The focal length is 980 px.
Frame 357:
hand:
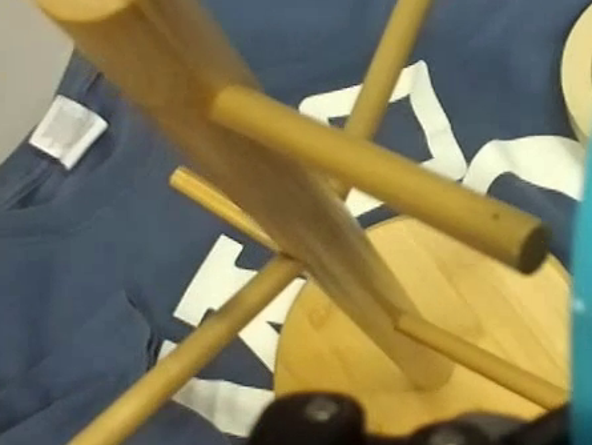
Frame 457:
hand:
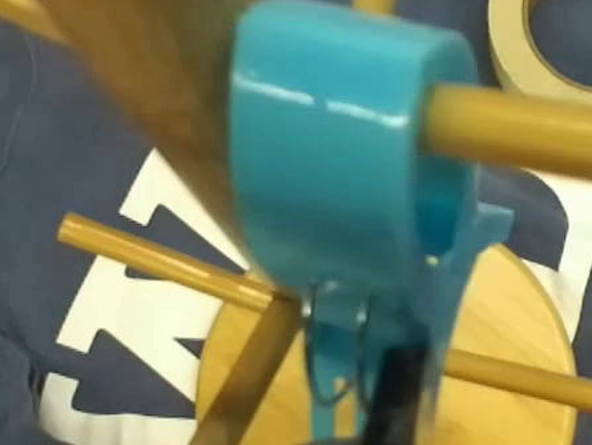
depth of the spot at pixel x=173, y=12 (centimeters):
11.3
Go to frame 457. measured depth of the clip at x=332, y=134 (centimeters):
11.6
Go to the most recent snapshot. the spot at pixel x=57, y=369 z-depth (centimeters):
44.2
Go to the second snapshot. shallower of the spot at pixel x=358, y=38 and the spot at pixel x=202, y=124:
spot at pixel x=358, y=38
